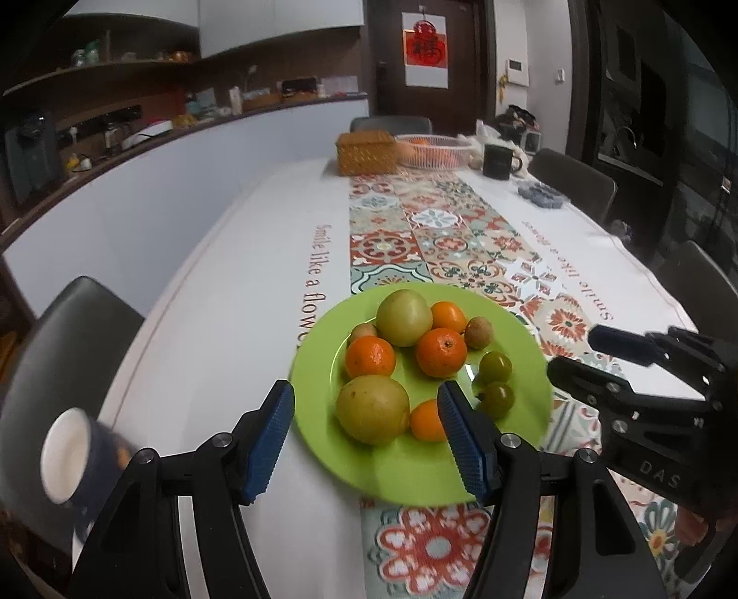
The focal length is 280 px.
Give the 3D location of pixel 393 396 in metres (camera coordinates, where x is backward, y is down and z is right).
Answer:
(-0.177, 0.054, 0.018)

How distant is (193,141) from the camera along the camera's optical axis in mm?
1024

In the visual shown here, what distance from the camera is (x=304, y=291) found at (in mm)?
339

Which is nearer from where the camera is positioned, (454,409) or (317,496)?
(454,409)

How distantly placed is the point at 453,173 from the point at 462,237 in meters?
0.41

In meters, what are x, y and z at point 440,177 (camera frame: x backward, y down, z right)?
(-0.671, -0.359, 0.198)

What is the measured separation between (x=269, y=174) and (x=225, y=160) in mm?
901

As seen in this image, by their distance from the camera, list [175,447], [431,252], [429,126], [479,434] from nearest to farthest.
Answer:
[479,434] → [175,447] → [431,252] → [429,126]

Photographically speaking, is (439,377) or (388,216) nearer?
(439,377)

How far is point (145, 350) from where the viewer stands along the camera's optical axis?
277 millimetres

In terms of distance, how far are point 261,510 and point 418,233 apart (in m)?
0.41

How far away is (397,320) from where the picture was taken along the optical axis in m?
0.23

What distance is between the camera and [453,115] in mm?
1778

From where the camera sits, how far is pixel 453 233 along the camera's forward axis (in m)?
0.43

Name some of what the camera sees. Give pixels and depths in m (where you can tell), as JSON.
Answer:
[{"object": "wicker box", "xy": [366, 151], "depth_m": 0.653}, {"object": "black mug", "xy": [498, 161], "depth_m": 0.645}, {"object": "dark mug", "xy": [87, 456]}, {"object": "grey-blue trivet", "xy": [539, 193], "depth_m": 0.542}, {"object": "green plate", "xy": [530, 405], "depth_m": 0.191}]

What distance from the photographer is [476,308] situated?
0.27m

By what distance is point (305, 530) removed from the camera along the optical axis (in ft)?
0.49

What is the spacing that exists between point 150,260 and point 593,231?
54.50 inches
